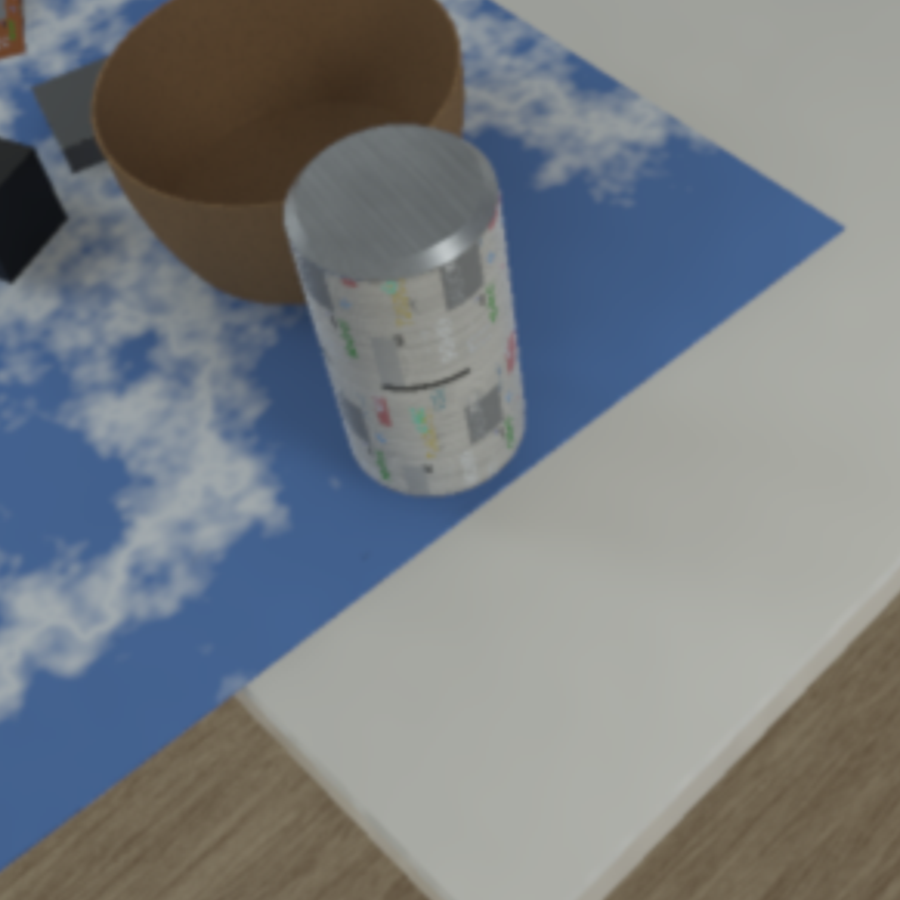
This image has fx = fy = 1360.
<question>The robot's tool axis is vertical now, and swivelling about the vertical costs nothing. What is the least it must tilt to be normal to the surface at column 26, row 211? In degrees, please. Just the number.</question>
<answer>90</answer>
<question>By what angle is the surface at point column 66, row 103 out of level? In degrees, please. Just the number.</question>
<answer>0</answer>
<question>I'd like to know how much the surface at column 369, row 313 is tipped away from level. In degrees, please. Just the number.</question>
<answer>90</answer>
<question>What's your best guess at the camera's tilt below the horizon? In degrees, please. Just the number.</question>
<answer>54</answer>
